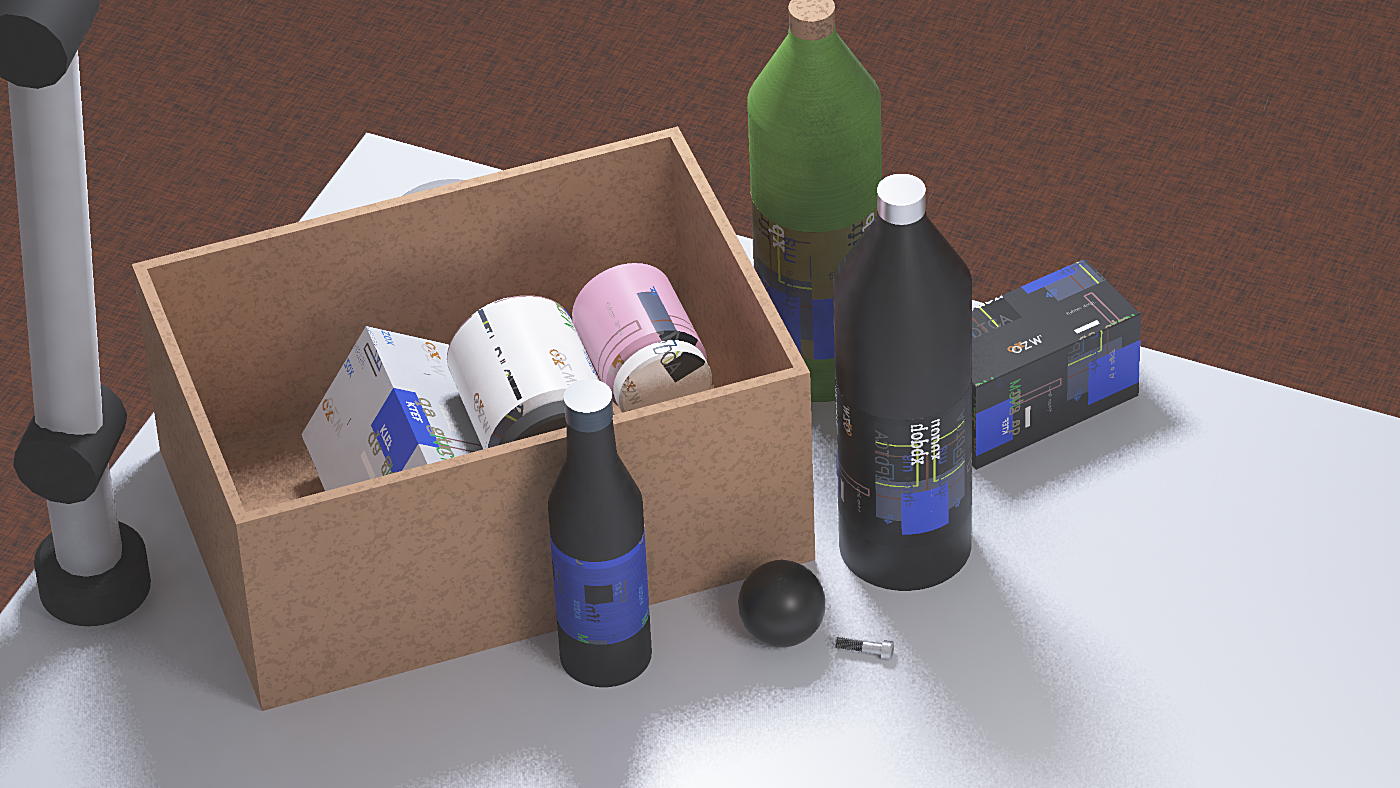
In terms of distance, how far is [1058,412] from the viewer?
11.264 feet

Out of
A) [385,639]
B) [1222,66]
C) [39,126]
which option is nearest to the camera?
[39,126]

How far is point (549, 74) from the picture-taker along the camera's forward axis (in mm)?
4811

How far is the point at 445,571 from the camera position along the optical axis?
128.27 inches

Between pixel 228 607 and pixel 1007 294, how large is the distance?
56.7 cm

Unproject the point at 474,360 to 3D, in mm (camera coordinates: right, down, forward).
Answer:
(-146, -22, 3301)

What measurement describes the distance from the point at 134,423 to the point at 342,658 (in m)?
1.242

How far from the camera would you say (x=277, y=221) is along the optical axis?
4.672 metres

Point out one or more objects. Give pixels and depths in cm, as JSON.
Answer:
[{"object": "bottle", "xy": [903, 397], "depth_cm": 322.4}]

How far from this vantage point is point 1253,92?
4.755m

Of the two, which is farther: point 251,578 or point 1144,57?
point 1144,57

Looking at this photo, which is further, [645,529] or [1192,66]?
[1192,66]

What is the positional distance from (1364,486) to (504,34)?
163.8 cm

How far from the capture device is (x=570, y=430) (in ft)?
10.374

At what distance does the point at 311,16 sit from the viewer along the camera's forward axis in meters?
4.887

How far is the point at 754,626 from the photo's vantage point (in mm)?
3283

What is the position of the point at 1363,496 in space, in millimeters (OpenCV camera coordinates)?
(442, 68, 3392)

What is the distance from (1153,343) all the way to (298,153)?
828mm
